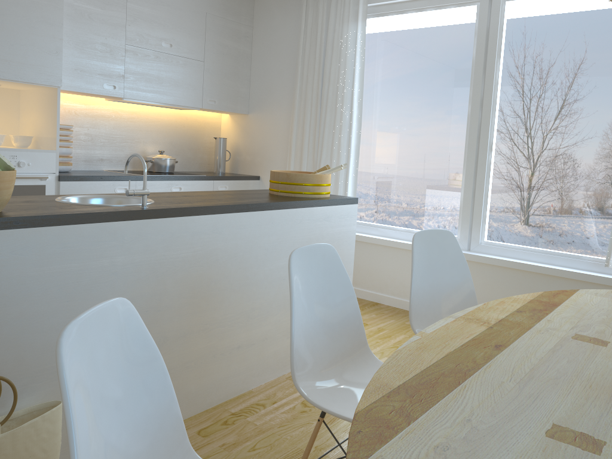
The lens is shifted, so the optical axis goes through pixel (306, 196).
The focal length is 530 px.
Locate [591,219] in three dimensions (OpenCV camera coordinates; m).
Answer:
(1.89, 0.15, 3.50)

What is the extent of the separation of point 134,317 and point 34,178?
283 cm

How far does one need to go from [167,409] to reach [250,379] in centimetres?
157

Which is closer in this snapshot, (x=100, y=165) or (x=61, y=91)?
(x=61, y=91)

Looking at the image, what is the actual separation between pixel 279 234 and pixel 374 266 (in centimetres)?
188

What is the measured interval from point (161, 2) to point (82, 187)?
1.69 metres

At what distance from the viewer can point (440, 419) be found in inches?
39.3

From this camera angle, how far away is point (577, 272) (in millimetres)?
3431

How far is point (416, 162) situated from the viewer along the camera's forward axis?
4262mm

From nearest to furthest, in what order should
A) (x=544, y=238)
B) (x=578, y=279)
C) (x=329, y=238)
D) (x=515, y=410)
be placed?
(x=515, y=410)
(x=329, y=238)
(x=578, y=279)
(x=544, y=238)

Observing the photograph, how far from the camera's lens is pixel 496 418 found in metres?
1.02

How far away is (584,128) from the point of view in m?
3.51

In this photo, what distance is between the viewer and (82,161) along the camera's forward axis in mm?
4368

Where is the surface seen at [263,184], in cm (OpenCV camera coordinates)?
(-42, -11, 518)

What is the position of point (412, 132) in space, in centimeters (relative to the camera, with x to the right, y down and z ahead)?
(86, -51, 428)

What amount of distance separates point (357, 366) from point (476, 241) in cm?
238

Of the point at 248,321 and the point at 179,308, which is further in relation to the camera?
the point at 248,321

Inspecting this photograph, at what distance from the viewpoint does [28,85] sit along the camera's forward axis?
139 inches

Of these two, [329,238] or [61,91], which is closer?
[329,238]

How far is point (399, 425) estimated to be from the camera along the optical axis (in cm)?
96

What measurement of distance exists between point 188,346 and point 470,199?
2482 millimetres

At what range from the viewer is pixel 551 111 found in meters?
3.63

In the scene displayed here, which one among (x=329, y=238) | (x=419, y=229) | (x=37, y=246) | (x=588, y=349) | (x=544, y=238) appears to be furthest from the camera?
(x=419, y=229)
